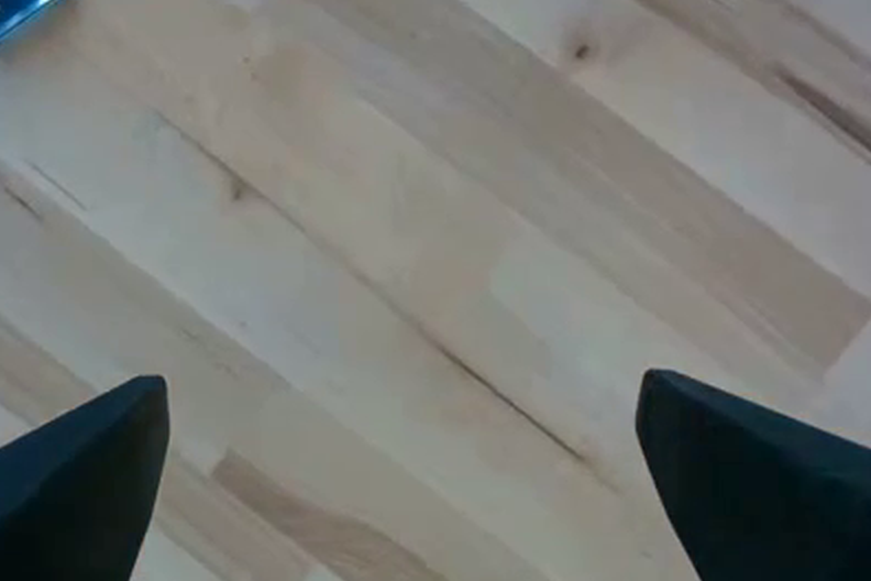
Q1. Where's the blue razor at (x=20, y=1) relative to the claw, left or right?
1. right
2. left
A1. 2

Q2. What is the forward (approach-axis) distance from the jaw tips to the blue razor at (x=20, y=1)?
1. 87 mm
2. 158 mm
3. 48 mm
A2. 2

